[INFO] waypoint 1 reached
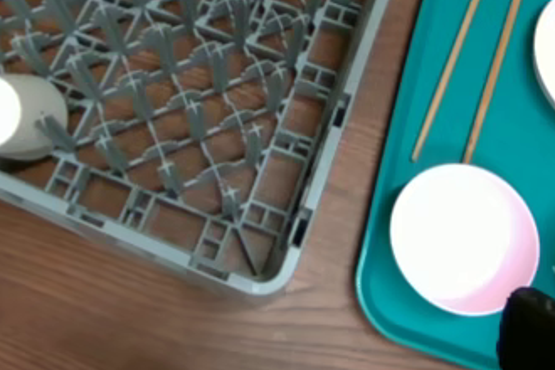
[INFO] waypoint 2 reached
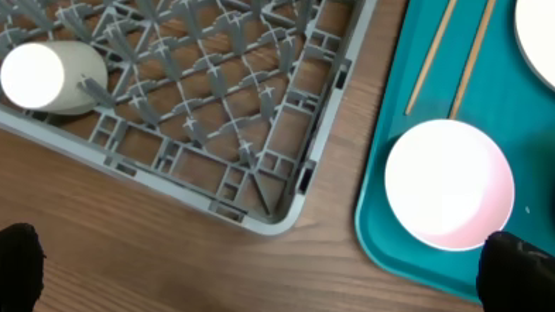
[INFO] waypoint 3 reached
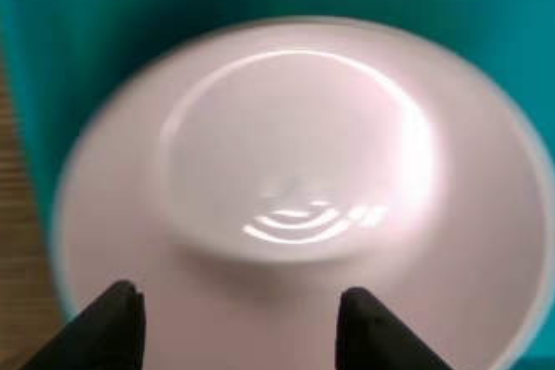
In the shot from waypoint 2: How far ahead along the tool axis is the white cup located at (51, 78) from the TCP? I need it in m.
Close to 0.284 m.
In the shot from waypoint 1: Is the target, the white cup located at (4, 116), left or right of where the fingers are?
left
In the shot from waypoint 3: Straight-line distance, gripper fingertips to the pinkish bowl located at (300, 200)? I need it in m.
Distance is 0.080 m.
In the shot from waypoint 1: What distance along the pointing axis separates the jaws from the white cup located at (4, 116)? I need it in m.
Close to 0.292 m.
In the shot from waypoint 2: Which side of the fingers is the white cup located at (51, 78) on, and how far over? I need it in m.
0.181 m left to line up with the white cup located at (51, 78).
